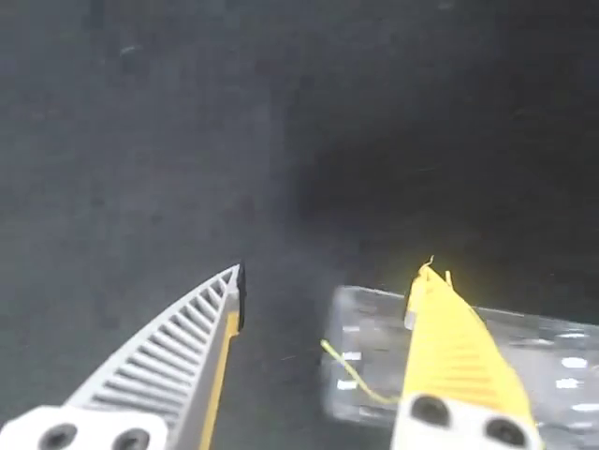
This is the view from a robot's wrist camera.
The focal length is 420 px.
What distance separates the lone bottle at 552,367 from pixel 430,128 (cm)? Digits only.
9.8
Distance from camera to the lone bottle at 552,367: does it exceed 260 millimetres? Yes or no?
no
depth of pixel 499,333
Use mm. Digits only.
154
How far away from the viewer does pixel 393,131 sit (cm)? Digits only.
14.0
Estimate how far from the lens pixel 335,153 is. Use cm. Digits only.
14.2
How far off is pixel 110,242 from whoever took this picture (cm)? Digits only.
16.3
